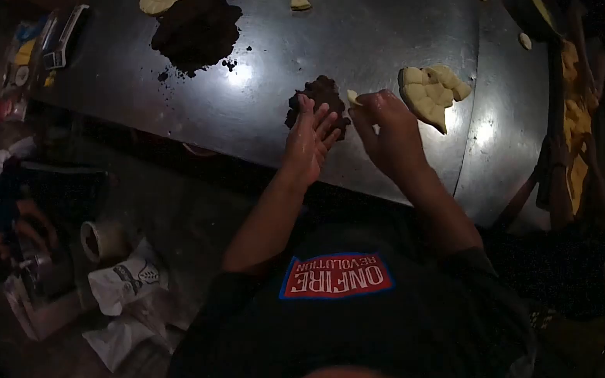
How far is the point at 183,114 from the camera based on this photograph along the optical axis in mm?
597

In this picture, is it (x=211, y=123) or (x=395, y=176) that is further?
(x=211, y=123)

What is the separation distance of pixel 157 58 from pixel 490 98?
3.493 ft

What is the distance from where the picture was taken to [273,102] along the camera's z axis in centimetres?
55.7

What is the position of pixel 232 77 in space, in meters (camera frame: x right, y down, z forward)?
(-0.188, -0.293, 0.563)

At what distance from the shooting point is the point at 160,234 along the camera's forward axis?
1.500m

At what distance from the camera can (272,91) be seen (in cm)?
56.1

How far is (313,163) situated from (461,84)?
0.505m

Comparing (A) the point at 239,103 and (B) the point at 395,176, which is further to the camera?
(A) the point at 239,103

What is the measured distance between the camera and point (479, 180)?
546 millimetres

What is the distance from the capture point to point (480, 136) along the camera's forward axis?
52.7cm

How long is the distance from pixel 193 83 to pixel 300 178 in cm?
47.1

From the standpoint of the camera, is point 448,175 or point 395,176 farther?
point 448,175

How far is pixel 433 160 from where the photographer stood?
0.556 meters

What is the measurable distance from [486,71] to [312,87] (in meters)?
0.561

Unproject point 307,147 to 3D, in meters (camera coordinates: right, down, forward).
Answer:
(0.007, -0.063, 0.357)

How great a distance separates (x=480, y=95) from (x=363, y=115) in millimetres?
519

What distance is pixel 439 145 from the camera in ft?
1.774

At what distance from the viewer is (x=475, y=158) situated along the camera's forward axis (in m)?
0.539

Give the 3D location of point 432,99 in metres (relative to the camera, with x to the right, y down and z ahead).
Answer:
(0.327, -0.225, 0.506)

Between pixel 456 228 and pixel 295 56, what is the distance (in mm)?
548
